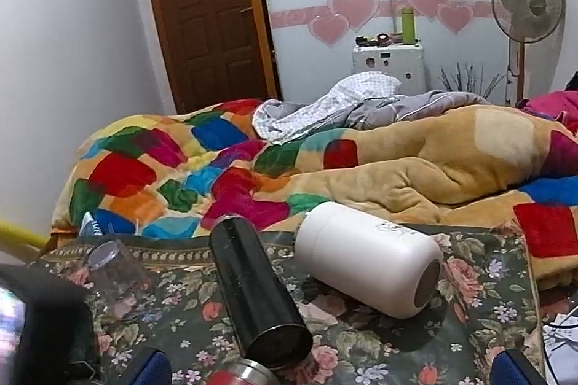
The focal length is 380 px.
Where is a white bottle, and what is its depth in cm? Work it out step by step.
Pixel: (375, 260)
Opposite edges: (350, 295), (384, 220)
Size in pixels = √((384 - 350)² + (295 - 220)²) = 82 px
Real size ≈ 7.8 cm
Distance from the camera = focal length × real size / size in pixels = 380 × 7.8 / 82 = 36.1 cm
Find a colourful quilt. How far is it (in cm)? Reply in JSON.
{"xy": [163, 177], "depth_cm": 85.8}
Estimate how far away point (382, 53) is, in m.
1.652
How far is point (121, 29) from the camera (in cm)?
201.0
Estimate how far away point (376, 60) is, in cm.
167.9
